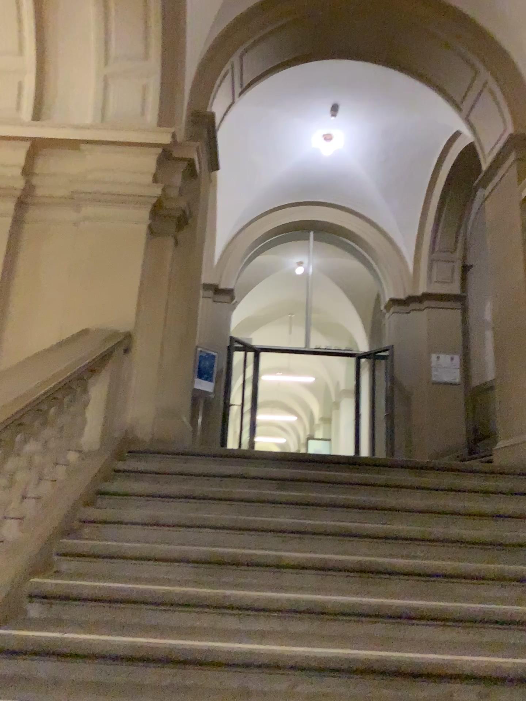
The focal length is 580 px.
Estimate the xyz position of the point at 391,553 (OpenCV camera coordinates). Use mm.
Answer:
(683, 1095, 3121)

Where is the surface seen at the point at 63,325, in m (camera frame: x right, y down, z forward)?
(-1.57, -0.18, 4.55)

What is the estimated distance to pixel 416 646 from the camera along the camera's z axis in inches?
94.6

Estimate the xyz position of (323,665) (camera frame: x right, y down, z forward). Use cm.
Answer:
(24, 128, 235)

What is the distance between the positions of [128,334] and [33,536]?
191 centimetres

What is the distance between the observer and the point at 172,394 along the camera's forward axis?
4883 millimetres

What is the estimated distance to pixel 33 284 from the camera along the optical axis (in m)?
4.67

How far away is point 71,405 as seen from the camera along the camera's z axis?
11.6 feet

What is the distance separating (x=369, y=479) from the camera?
3.96 m

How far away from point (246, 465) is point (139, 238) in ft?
6.53

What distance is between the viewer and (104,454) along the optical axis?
4012 mm

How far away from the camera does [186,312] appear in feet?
16.4

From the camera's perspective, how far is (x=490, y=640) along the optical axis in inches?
97.2

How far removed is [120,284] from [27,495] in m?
2.08

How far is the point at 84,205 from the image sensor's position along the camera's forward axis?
4719 mm
